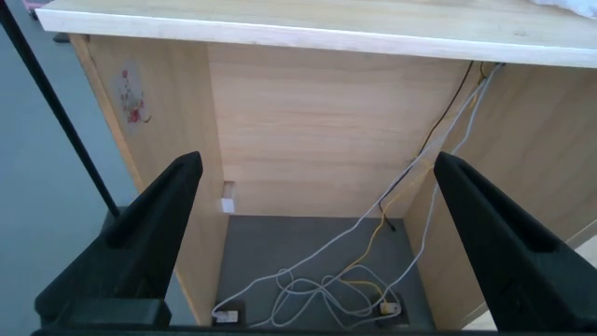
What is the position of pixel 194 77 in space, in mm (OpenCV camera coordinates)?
(-231, -210, 681)

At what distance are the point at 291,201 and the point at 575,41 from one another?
3.286 ft

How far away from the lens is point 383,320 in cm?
107.8

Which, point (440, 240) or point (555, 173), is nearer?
point (555, 173)

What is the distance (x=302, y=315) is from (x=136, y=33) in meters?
1.021

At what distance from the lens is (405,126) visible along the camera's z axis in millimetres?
995

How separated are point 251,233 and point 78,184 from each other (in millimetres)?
699

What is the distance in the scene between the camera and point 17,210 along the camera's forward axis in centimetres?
113.6

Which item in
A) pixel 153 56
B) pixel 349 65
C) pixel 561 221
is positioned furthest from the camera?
pixel 349 65

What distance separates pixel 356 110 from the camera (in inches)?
37.05

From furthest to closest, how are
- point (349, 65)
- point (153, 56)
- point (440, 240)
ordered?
point (440, 240), point (349, 65), point (153, 56)

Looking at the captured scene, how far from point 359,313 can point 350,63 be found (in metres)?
0.818

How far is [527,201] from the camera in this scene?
72.5 centimetres

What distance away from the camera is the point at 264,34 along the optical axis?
256mm

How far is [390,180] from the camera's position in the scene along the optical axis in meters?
1.176

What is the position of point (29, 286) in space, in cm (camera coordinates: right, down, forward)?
(-87.7, 36.2, 101.0)

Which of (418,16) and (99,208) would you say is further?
(99,208)

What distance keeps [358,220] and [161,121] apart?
3.208 ft

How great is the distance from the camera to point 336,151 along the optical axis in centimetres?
105.5

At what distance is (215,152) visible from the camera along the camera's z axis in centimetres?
93.8

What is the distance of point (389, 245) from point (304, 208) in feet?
1.218

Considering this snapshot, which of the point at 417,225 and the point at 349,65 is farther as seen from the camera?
the point at 417,225

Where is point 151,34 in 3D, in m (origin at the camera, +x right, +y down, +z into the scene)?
(-0.122, -0.115, 0.255)
